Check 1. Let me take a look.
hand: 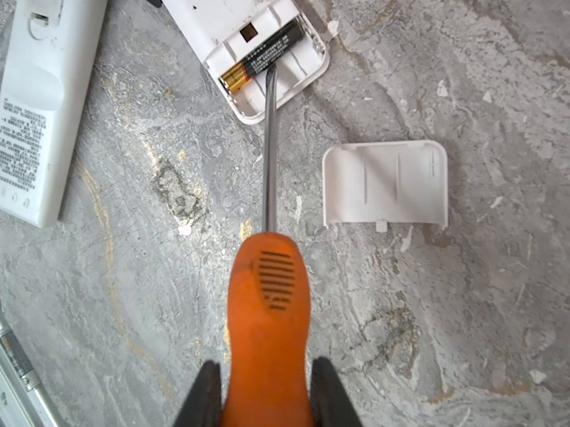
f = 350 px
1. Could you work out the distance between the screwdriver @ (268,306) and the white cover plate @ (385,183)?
0.106 metres.
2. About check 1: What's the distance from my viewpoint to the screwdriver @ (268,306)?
0.087 metres.
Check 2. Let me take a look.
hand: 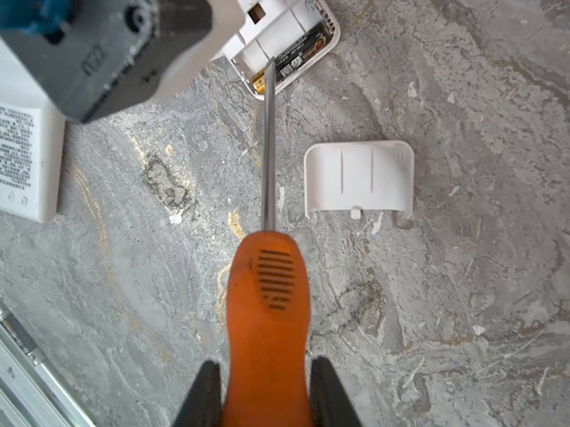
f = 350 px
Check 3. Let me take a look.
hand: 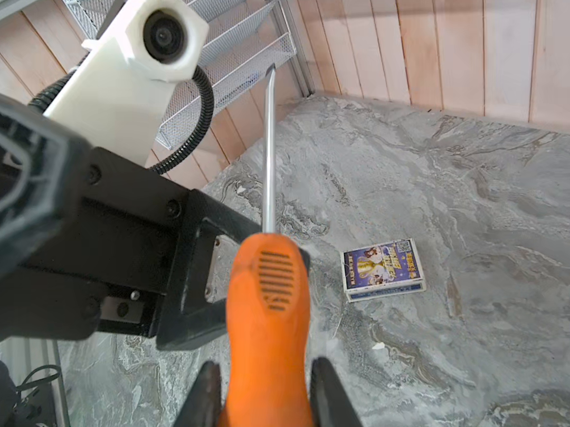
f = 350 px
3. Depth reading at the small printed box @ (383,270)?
0.413 metres.
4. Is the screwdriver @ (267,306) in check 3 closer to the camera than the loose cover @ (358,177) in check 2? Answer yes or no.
Yes.
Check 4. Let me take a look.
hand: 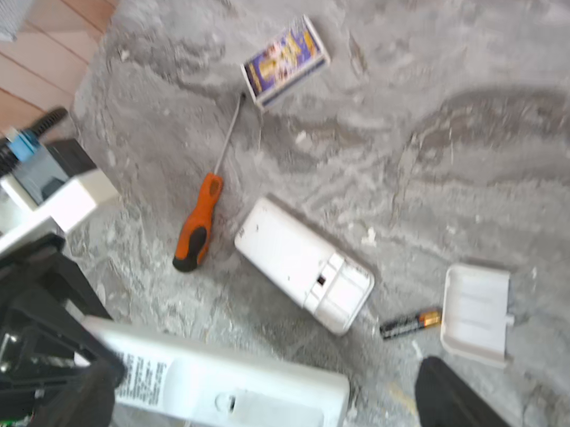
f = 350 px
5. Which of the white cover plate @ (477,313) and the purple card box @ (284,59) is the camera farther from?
The purple card box.
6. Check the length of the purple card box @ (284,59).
0.091 metres.
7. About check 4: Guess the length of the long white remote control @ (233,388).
0.138 metres.
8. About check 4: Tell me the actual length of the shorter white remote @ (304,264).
0.128 metres.
